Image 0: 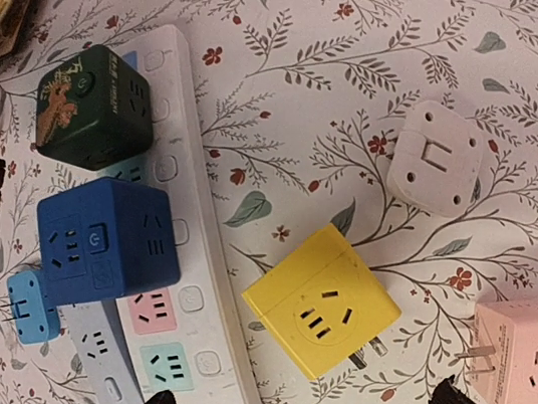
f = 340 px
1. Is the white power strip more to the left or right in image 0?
Left.
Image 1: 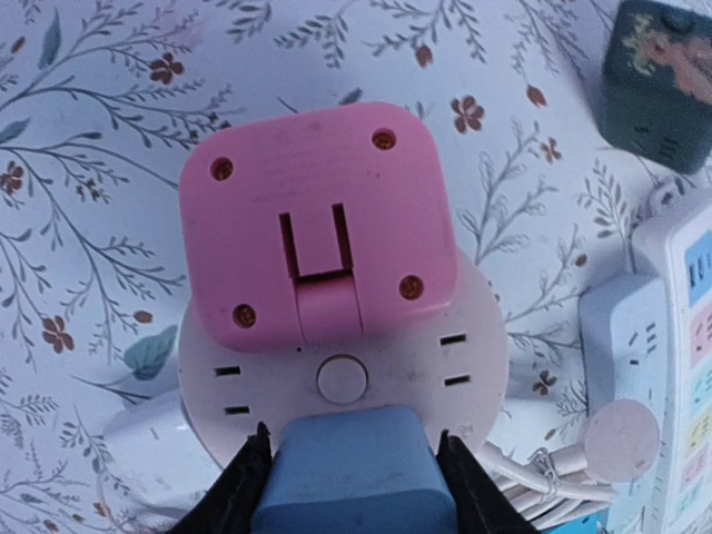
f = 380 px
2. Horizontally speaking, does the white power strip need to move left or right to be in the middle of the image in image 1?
Left.
